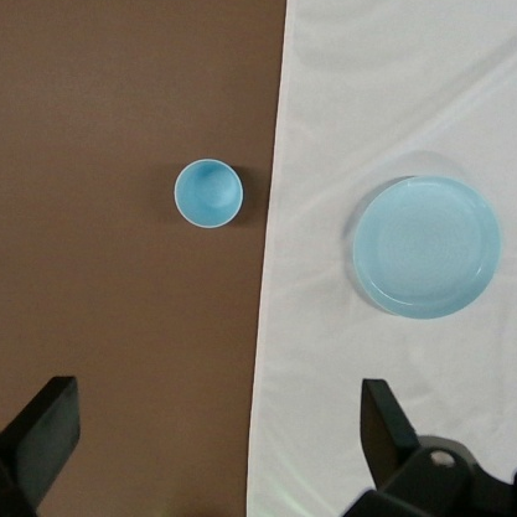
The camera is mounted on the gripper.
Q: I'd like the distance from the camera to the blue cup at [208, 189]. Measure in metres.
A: Approx. 0.613 m
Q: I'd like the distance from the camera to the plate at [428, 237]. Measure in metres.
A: Approx. 0.610 m
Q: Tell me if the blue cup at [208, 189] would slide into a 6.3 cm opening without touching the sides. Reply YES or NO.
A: NO
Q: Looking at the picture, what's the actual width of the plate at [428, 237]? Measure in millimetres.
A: Approx. 185 mm
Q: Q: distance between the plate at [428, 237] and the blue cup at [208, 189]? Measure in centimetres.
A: Approx. 28.6 cm
